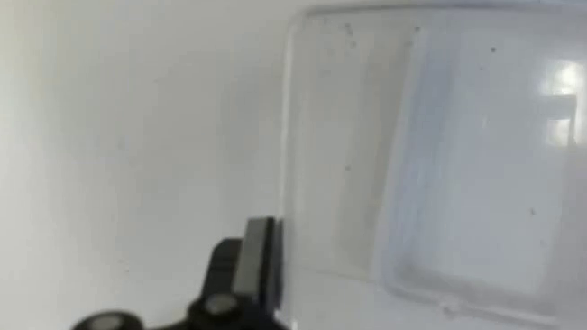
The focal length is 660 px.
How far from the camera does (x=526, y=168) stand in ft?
0.761

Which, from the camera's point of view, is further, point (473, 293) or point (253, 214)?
point (253, 214)

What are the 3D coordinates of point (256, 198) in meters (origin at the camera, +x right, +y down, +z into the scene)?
(-0.018, 0.017, 0.326)

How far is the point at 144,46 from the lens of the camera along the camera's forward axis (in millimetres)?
319

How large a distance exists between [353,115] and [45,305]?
22.3 centimetres

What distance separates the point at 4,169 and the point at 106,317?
26.6cm

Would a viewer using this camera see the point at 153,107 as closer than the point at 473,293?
No

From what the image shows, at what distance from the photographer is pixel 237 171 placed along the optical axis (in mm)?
325

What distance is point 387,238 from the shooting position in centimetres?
23.9

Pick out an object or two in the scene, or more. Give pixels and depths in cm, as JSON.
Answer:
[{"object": "container", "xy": [451, 118], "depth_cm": 23.4}]

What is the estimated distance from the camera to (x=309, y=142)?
0.789ft

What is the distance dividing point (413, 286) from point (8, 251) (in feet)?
0.761

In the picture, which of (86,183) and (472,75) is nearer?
(472,75)

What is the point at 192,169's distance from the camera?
1.080 ft

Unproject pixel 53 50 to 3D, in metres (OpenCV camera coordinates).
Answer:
(-0.117, -0.056, 0.329)

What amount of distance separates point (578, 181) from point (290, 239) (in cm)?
10.4

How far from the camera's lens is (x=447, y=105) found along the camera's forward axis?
0.234 metres

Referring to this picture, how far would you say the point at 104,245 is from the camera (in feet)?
1.146
